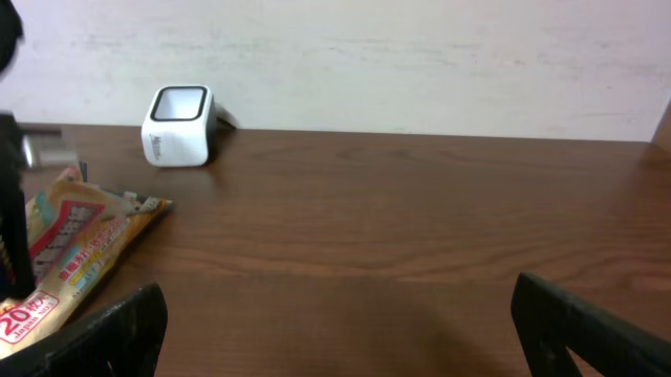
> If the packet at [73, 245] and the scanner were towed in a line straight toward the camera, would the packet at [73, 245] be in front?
Yes
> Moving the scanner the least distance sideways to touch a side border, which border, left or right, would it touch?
Left
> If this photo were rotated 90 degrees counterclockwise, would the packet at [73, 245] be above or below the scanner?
Below
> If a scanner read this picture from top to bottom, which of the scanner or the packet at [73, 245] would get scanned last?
The packet
